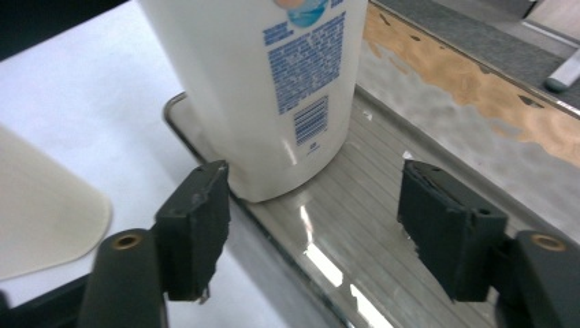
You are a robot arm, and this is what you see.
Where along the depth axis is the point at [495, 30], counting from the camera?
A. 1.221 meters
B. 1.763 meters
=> A.
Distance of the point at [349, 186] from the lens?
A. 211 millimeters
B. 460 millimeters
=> A.
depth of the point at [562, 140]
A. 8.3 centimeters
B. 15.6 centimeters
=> B.
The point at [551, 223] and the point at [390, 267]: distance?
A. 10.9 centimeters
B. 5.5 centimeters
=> A.
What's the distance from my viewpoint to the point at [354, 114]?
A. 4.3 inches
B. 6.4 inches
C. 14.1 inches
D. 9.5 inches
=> D.
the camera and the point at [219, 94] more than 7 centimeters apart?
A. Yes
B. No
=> A.
